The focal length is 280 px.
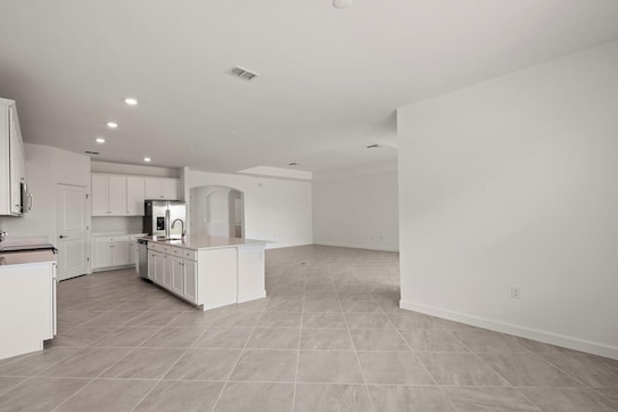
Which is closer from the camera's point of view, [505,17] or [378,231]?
[505,17]

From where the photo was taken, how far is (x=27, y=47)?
7.43 feet

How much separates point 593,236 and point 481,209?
88 centimetres

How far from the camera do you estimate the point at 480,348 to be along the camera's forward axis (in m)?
2.64

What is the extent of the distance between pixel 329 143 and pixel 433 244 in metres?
3.17

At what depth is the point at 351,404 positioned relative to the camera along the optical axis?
1816 millimetres

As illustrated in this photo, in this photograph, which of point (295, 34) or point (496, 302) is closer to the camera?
point (295, 34)

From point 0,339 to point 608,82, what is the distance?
585cm

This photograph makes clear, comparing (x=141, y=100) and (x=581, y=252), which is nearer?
(x=581, y=252)

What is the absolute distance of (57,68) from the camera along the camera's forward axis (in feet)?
8.52

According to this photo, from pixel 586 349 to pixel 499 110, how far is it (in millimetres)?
2423

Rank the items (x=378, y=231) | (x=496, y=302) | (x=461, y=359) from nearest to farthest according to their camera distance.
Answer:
(x=461, y=359), (x=496, y=302), (x=378, y=231)

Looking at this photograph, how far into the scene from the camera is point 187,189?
7735mm

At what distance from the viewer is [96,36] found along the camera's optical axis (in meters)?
2.17

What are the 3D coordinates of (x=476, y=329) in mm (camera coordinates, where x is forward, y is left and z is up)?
(3090, -1839, -1375)

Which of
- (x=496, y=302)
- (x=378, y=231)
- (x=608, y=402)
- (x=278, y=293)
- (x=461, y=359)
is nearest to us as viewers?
(x=608, y=402)

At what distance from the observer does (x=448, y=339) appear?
283 cm

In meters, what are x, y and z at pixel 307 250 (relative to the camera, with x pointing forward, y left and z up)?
(9.52, 0.07, -1.59)

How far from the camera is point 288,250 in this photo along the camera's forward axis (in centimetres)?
962

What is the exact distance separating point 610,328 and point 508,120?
2.11m

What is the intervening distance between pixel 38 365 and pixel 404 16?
13.5 ft

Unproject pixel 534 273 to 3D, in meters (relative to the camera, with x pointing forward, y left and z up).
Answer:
(2.84, -2.23, -0.69)

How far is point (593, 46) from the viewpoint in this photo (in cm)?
263
